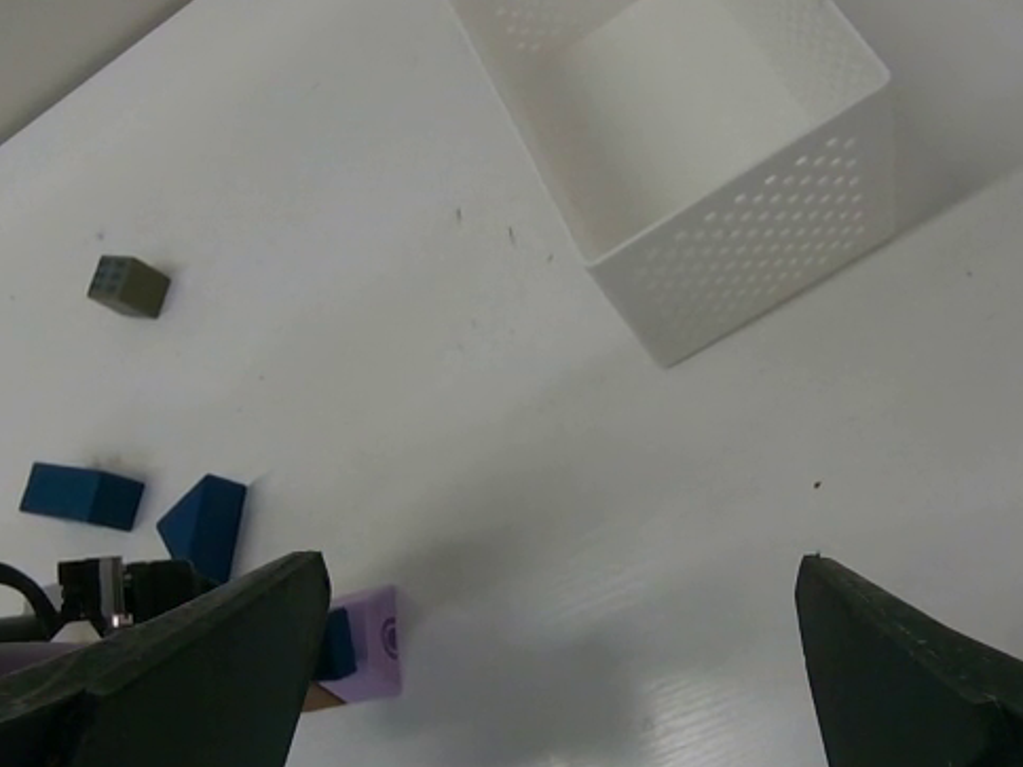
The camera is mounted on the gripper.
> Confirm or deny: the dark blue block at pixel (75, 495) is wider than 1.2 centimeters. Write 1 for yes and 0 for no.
1
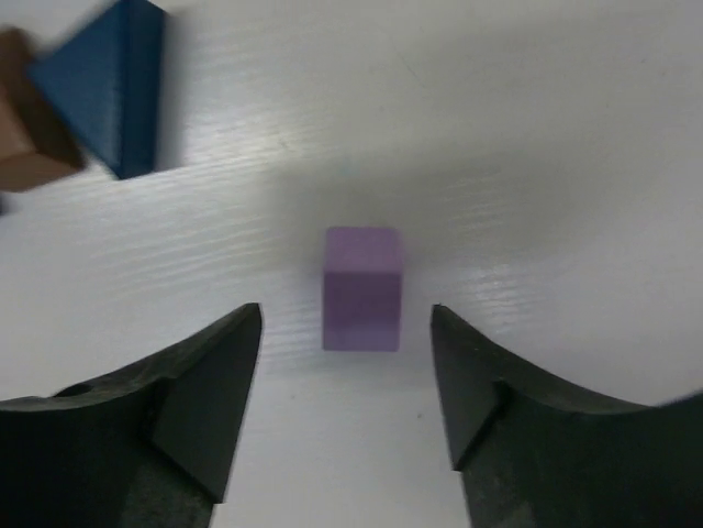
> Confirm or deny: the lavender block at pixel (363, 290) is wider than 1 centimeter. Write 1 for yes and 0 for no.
1
